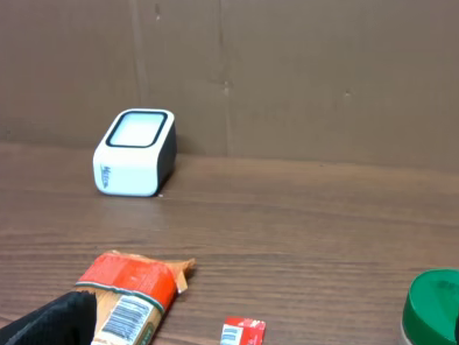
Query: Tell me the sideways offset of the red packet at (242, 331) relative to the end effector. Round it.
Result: Left: 0.03 m.
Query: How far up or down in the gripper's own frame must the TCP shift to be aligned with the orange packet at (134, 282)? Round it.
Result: Down: 0.15 m.
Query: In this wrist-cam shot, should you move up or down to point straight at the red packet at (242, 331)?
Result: Down.
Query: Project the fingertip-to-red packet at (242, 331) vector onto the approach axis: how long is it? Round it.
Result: 0.15 m.
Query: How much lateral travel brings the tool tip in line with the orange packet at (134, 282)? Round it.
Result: Left: 0.12 m.
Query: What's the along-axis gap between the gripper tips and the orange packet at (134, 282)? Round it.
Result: 0.18 m.
